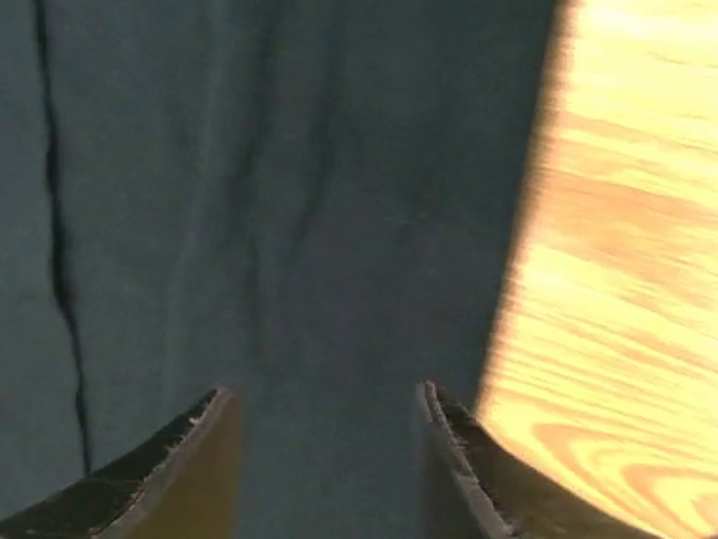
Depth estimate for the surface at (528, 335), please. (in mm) about 225 mm
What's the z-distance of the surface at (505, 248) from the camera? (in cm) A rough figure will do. about 21 cm
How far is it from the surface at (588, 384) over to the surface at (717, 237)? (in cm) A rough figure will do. about 6 cm
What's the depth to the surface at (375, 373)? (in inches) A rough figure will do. about 10 in
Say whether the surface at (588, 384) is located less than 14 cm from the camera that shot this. no
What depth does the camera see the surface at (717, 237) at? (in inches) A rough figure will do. about 8 in
